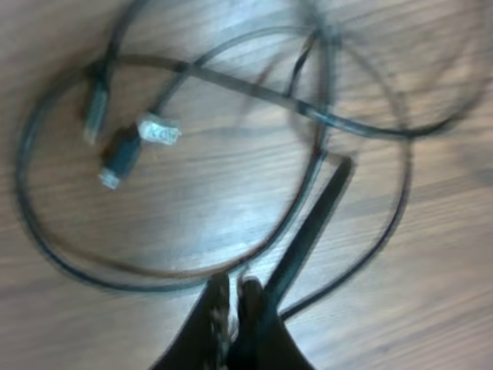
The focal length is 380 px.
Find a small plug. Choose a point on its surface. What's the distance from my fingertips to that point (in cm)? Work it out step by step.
Where the fingertips would meet: pixel (236, 295), depth: about 9.5 cm
Small plug: pixel (119, 159), depth: about 20.6 cm
Forward = object depth - fingertip depth = 20.6 - 9.5 = 11.1 cm
Right of the fingertips: about -6.5 cm
Down from the fingertips: about -3.4 cm
Distance = sqrt(forward^2 + right^2 + down^2) = sqrt(11.1^2 + (-6.5)^2 + (-3.4)^2) = 13.3 cm
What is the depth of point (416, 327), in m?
0.282
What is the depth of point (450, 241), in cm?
26.1
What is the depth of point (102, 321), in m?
0.239
